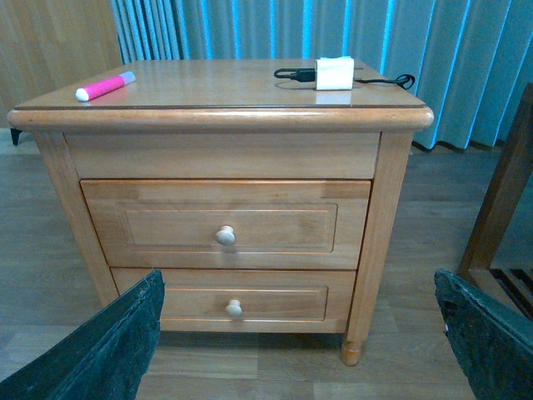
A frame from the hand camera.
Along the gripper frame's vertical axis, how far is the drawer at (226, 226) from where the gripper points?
Down 18.0 centimetres.

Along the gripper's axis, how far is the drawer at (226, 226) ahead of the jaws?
29.6 centimetres.

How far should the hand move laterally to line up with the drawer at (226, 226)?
Left 6.4 centimetres.

